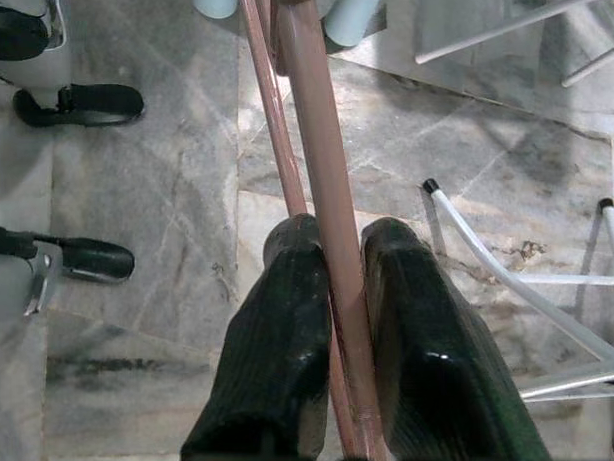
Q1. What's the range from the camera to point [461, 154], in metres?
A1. 0.93

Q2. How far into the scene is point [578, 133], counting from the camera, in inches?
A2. 40

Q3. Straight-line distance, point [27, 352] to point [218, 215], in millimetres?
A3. 392

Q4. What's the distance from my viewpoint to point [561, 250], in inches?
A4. 39

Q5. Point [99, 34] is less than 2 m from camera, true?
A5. yep

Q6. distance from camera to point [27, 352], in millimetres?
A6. 697

